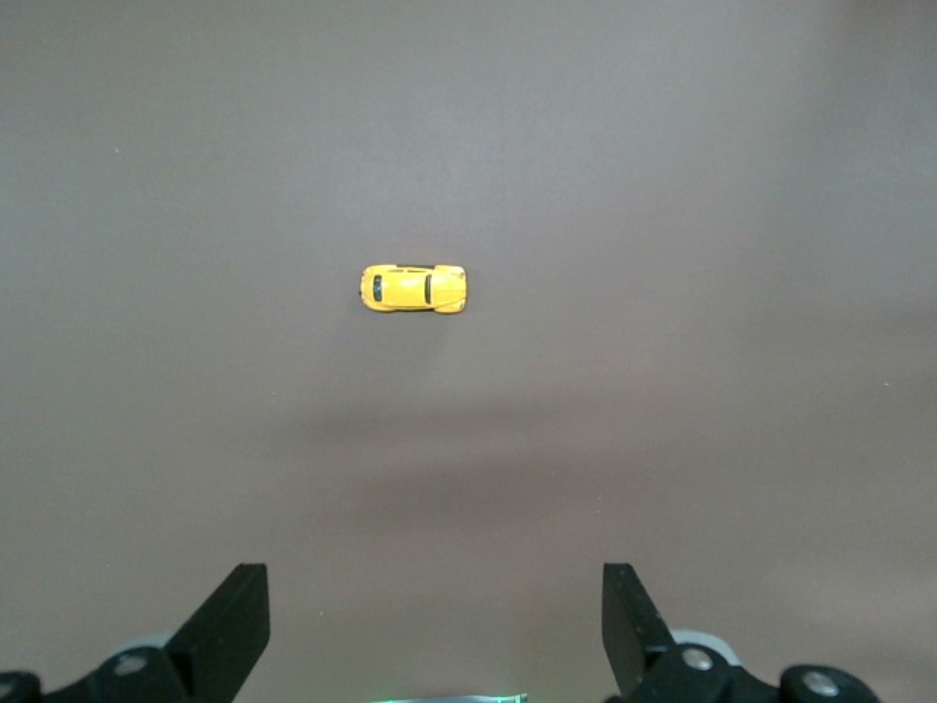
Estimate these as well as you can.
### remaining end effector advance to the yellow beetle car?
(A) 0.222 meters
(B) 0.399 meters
B

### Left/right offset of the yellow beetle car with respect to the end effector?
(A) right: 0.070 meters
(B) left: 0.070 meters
B

